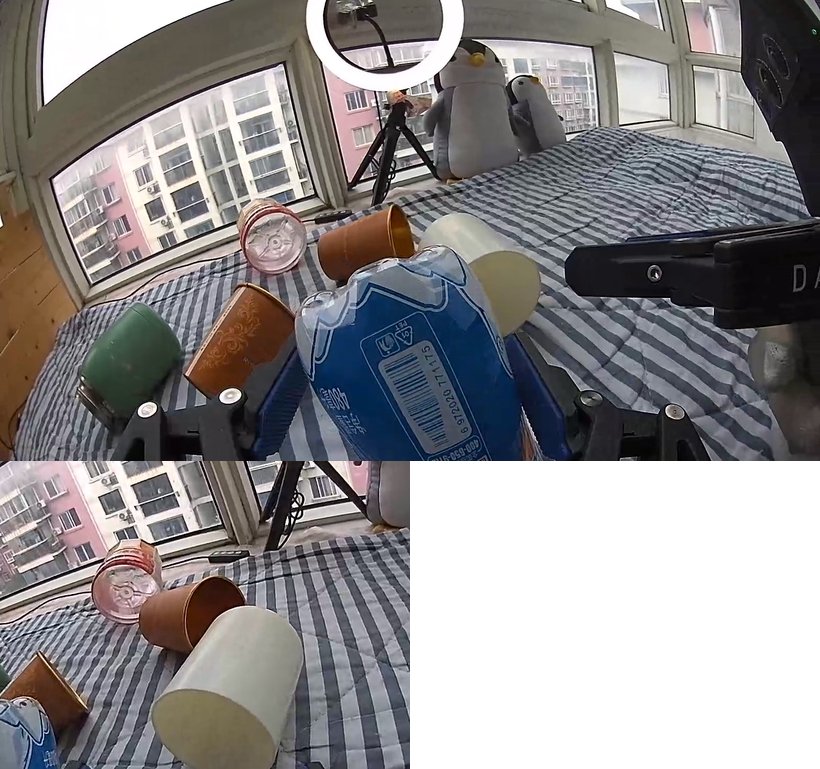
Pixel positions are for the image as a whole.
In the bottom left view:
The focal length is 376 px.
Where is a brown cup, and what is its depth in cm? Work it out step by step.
Position in the image: (191, 611)
Edges: (149, 642), (223, 577)
Apparent size = sqrt((223 - 149)**2 + (642 - 577)**2) = 98 px
True size ~ 9.1 cm
Depth = focal length * true size / apparent size = 376 * 9.1 / 98 = 34.9 cm
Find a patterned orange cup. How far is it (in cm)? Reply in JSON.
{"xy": [45, 688], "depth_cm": 29.0}
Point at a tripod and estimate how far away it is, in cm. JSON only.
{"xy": [288, 490], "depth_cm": 44.1}
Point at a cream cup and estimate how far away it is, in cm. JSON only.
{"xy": [228, 691], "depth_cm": 18.5}
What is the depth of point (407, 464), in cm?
38.2
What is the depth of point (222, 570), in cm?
48.8
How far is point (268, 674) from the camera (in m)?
0.20
